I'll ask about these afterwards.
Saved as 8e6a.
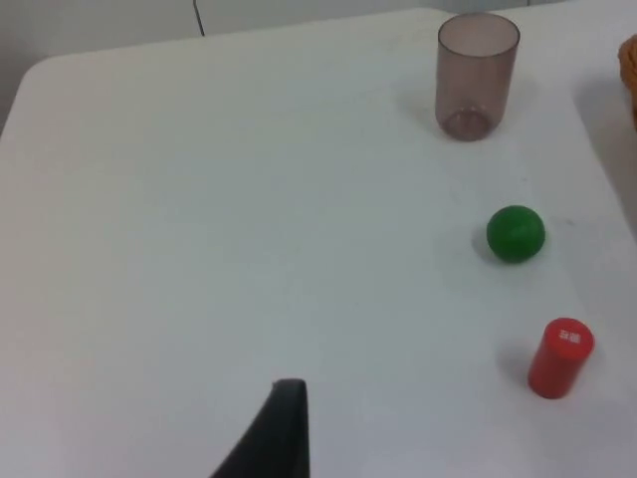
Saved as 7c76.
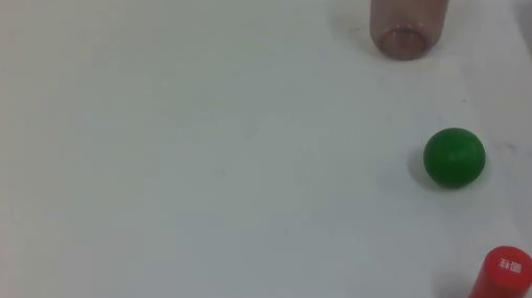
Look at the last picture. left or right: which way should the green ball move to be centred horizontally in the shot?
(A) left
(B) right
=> A
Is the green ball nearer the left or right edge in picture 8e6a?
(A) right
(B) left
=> A
